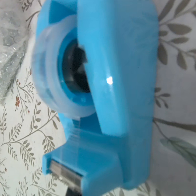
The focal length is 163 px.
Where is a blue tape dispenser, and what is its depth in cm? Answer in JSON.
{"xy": [107, 76], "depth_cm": 6.4}
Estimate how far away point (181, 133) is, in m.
0.079
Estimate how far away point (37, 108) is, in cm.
17.8
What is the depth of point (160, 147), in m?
0.086
